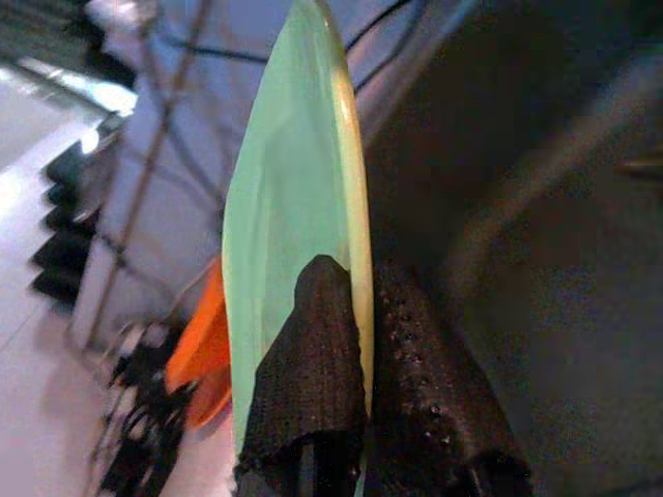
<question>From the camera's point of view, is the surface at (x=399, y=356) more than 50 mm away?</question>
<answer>yes</answer>
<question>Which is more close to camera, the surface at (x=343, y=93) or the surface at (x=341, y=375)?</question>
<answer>the surface at (x=341, y=375)</answer>
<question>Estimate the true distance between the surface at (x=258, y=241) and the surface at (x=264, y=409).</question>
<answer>152 mm</answer>
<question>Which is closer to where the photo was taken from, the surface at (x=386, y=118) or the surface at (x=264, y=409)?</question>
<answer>the surface at (x=264, y=409)</answer>
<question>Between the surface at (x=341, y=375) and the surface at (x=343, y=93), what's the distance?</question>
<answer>55 mm</answer>
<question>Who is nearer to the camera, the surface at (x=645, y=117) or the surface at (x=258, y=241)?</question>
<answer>the surface at (x=258, y=241)</answer>
